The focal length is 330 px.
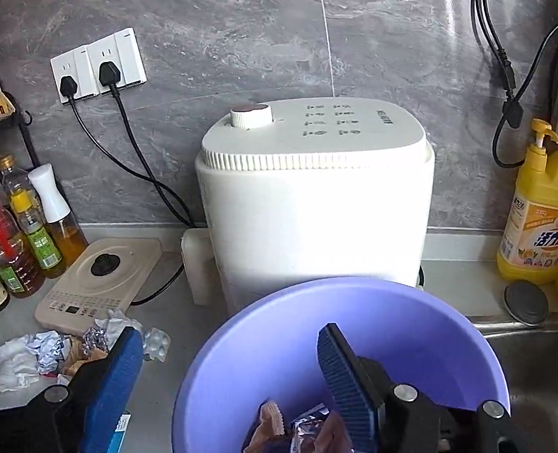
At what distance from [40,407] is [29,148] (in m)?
0.627

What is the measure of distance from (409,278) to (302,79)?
279 millimetres

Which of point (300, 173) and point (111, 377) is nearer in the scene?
point (111, 377)

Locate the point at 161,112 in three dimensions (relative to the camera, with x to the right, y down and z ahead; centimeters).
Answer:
(-17.0, -17.3, 44.8)

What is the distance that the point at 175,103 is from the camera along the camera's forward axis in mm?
438

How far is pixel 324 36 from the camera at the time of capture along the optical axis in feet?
1.186

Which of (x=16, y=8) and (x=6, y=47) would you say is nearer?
(x=16, y=8)

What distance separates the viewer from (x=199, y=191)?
1.695 feet

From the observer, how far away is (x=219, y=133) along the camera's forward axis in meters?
0.271

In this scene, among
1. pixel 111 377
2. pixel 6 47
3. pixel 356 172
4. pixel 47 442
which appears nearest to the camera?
pixel 47 442

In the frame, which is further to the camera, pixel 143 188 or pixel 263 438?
pixel 143 188

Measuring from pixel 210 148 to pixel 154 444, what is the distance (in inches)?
11.93

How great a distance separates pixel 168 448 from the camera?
0.889ft

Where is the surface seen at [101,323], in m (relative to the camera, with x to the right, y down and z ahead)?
(-0.239, 0.133, 0.386)

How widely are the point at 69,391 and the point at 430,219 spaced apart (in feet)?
1.656

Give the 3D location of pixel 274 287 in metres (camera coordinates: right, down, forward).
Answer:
(-0.003, 0.050, 0.265)

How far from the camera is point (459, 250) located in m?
0.477

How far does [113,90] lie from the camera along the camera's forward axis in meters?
0.415

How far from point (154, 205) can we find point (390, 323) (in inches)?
17.75

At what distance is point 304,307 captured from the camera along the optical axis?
0.770 ft

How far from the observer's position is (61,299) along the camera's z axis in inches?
17.29

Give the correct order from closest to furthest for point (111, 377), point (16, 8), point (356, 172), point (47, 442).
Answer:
1. point (47, 442)
2. point (111, 377)
3. point (356, 172)
4. point (16, 8)

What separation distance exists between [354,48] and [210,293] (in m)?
0.366
